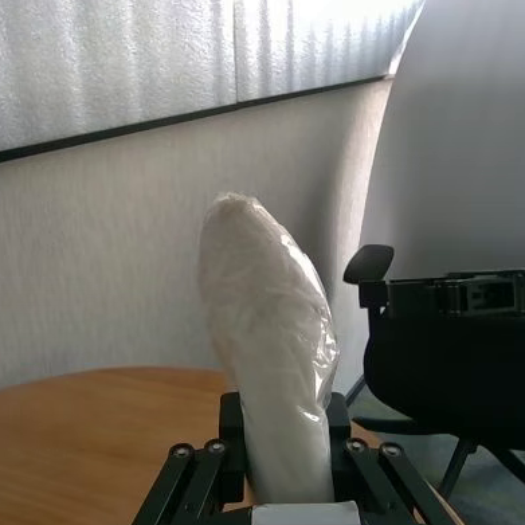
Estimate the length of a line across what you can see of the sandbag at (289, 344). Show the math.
Physical span ≈ 3.8 cm
Edge pixels: (219, 359), (335, 335)
Apparent span = √((335 - 219)² + (359 - 335)²) = 118 px
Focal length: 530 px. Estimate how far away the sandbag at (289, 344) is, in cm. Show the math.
Depth = focal length × physical span / apparent span = 530 × 3.8 / 118 = 17.1 cm
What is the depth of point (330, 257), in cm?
137.6
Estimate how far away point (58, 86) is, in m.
0.570
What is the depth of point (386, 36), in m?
1.317
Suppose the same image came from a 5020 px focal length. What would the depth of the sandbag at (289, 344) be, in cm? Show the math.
Depth = focal length × physical span / apparent span = 5020 × 3.8 / 118 = 161.7 cm
